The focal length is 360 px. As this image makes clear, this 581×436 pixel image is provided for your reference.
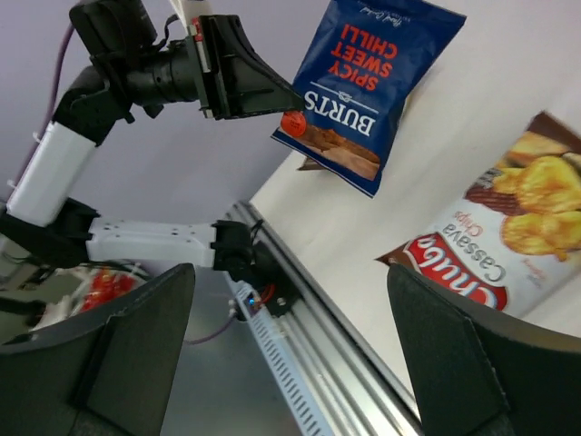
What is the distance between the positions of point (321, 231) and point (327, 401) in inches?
11.64

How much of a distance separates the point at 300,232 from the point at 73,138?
421mm

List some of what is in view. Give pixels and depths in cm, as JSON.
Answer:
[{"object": "brown-white Chuba bag", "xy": [495, 238], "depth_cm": 37.8}]

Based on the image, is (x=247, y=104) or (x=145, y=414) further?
(x=247, y=104)

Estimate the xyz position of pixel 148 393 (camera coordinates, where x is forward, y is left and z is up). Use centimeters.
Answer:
(10.1, 4.2, -4.9)

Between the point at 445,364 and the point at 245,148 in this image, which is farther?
the point at 245,148

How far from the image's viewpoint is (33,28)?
2.068 feet

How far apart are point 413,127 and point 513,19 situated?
256 mm

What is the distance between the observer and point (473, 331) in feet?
0.26

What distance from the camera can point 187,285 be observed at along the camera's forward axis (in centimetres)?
13.8

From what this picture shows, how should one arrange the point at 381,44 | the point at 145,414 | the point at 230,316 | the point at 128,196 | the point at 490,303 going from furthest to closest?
1. the point at 128,196
2. the point at 230,316
3. the point at 490,303
4. the point at 381,44
5. the point at 145,414

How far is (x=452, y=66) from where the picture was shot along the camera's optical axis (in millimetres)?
672

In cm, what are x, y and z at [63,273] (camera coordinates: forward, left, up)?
(131.1, 86.1, -19.3)

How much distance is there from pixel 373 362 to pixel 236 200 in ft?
1.94

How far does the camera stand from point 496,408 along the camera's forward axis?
0.228 feet

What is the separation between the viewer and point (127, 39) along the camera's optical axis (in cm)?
35.6

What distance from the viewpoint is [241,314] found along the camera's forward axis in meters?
0.70

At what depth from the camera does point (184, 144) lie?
32.42 inches
